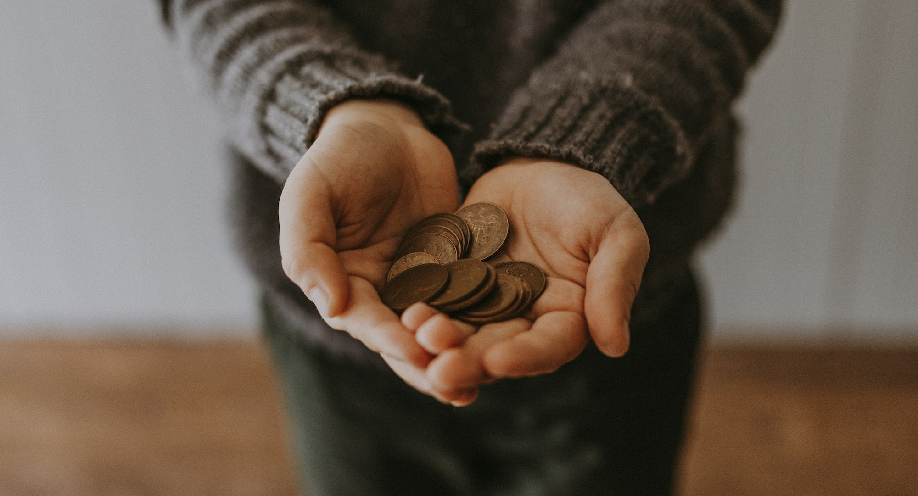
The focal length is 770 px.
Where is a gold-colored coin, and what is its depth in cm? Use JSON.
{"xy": [414, 286], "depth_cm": 26.6}
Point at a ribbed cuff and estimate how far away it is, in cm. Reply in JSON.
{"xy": [590, 136], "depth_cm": 29.0}
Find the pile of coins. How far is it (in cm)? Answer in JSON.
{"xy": [462, 267], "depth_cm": 27.8}
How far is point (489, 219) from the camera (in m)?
0.29
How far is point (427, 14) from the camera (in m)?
0.36
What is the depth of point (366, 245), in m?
0.28
